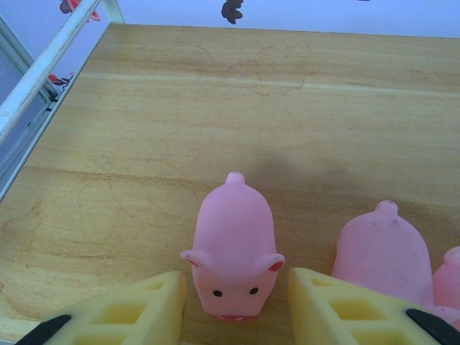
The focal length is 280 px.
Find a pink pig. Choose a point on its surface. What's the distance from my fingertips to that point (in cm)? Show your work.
Where the fingertips would meet: at (237, 282), depth ≈ 9.3 cm
Pink pig: at (233, 241), depth ≈ 9.0 cm
Forward = object depth - fingertip depth = 9.0 - 9.3 = -0.3 cm
Right of the fingertips ≈ -0.1 cm
Down from the fingertips ≈ -1.5 cm
Distance = √(forward² + right² + down²) = √((-0.3)² + (-0.1)² + (-1.5)²) = 1.5 cm
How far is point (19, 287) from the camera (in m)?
0.112
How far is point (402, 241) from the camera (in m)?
0.089
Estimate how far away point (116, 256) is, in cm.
11.6
